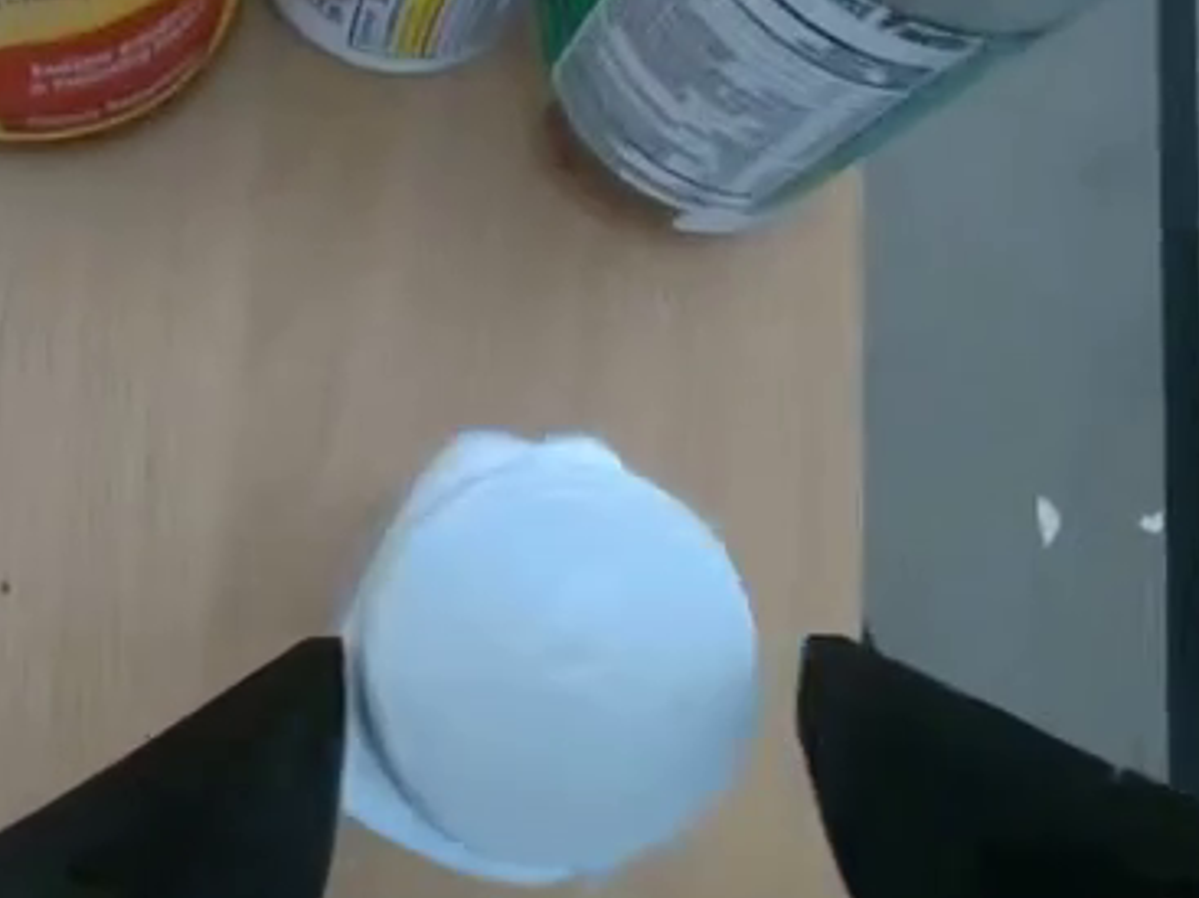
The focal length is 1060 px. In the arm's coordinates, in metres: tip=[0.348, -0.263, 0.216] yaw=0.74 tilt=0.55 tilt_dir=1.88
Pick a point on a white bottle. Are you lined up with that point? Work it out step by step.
White bottle: pixel (550, 657)
Spot straight below the gripper: (570, 675)
Offset right in the image ≈ -0.006 m
Offset up in the image ≈ 0.003 m
Image right, in the arm's axes = (cos(yaw), sin(yaw)) = (cos(0.74), sin(0.74)) = (0.738, 0.674)
Image up, in the arm's axes = (-sin(yaw), cos(yaw)) = (-0.674, 0.738)
Move = offset right × image right + offset up × image up = -0.006 × (0.738, 0.674) + 0.003 × (-0.674, 0.738) = (-0.006, -0.002) m
Goal = tip + move = (0.348, -0.263) + (-0.006, -0.002) = (0.342, -0.265) m
Distance to move = √((-0.006)² + (-0.002)²) = 0.006 m
Lined up (within 0.02 m)? 0.006 < 0.02, so yes
